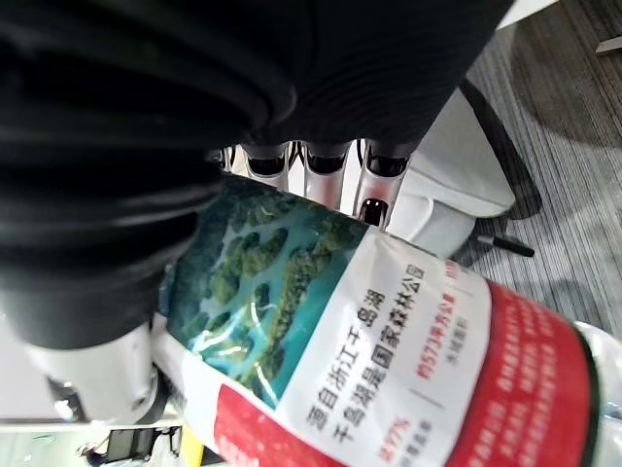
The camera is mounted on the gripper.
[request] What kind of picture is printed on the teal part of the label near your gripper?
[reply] It shows an aerial view of green, tree-covered islands in teal water.
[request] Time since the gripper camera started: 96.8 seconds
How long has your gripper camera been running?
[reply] 96.8 seconds
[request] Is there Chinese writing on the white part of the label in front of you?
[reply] Yes, there is.
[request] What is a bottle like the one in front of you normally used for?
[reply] It is normally used for holding a drink such as water.
[request] Need depth of the spot at pixel (498,208) from the camera.
[reply] 49.9cm
